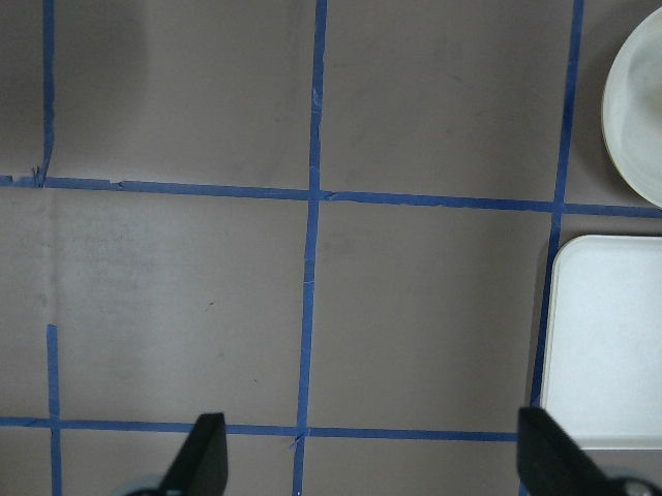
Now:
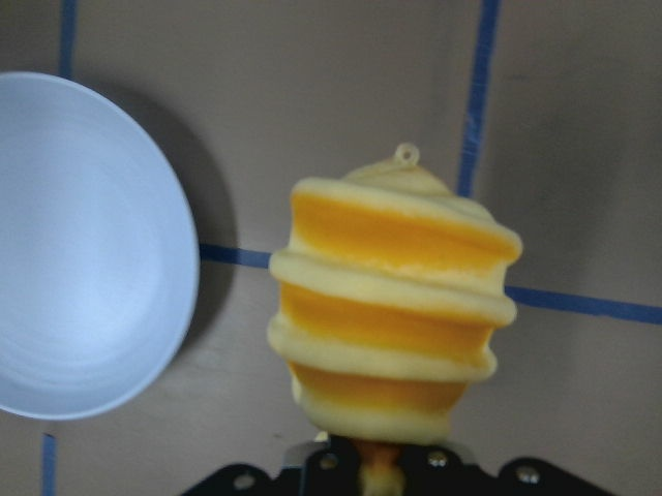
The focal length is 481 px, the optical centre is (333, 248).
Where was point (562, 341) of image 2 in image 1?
[382, 222]
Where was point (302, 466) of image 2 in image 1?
on the gripper
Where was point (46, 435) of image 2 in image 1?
[51, 328]
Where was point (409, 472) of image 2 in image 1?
on the gripper
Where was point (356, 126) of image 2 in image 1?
[245, 100]
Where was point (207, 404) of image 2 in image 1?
[165, 290]
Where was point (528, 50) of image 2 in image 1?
[342, 48]
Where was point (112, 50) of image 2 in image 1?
[79, 59]
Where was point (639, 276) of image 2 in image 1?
[421, 179]
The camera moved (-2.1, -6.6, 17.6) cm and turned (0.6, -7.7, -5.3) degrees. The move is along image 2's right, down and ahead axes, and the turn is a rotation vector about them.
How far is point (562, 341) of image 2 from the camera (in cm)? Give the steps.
In image 1: (382, 222)
Lens distortion: small
With the camera's turn undone = (382, 222) rotated by (-0.6, 7.7, 5.3) degrees = (451, 234)
Shift in x = 451 - 562 = -111 px
Pixels from centre = 451 - 333 = 118 px
Depth = (focal length * move right - pixels from centre * move ahead) / shift = (481 * (-2.1) - 118 * 17.6) / (-111) = (-1010.1 - 2076.8) / (-111) = -3086.9 / (-111) = 27.8 cm
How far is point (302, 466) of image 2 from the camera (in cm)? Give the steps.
In image 1: it moves with the camera, so can't triangulate
Estimated depth ~ 11.7 cm
